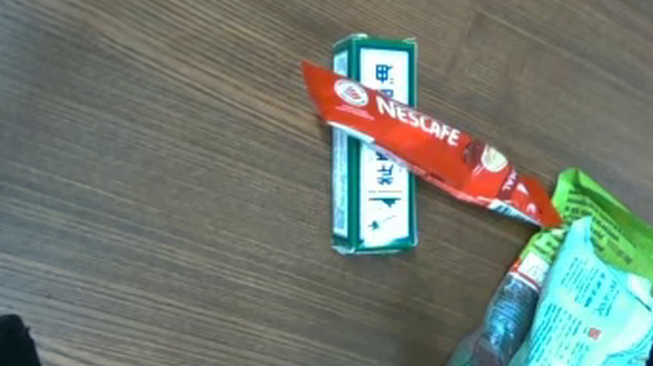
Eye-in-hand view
### Would the right arm have the shorter reach to the red sachet at (445, 155), if arms stood at the photo's left and right edges?
Yes.

### Is the claim 'the red sachet at (445, 155) is not on the right side of the photo' correct?
No.

